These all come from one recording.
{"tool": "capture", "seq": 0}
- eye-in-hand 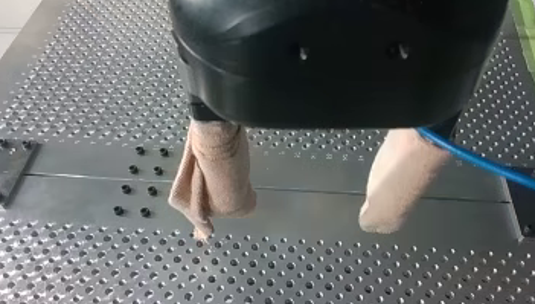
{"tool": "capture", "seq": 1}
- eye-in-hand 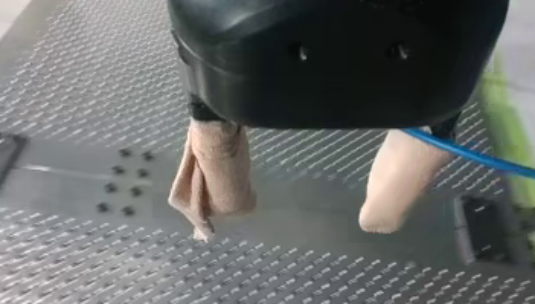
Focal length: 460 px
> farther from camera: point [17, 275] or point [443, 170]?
Point [443, 170].
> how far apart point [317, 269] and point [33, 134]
About 16.5in.
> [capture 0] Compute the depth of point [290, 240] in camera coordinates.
About 20.0in.
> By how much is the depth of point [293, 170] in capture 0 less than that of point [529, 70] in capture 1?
10.9in.
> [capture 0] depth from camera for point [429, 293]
About 18.4in.
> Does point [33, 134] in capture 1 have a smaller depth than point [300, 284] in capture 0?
No.
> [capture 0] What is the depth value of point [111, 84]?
About 27.0in.
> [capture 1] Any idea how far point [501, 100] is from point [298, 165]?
About 15.6in.
